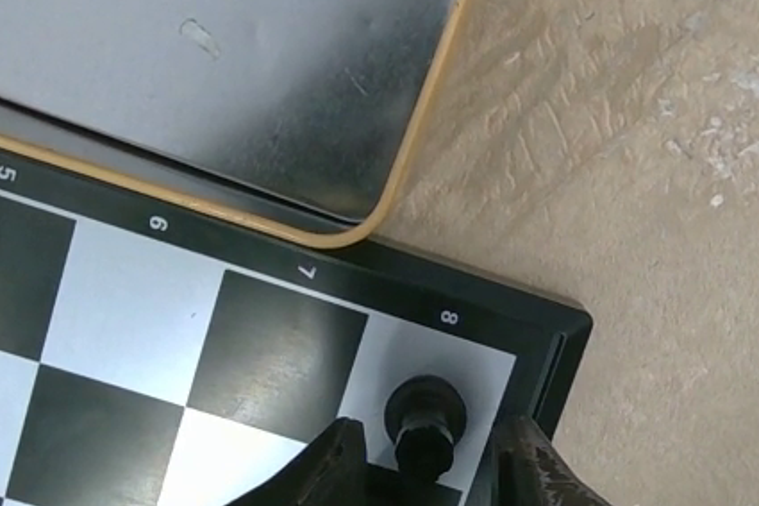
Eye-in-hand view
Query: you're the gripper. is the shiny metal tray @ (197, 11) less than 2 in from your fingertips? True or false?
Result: false
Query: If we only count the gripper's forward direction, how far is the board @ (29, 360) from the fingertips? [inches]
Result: 0.7 in
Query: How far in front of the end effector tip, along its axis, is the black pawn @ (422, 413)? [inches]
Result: 0.4 in
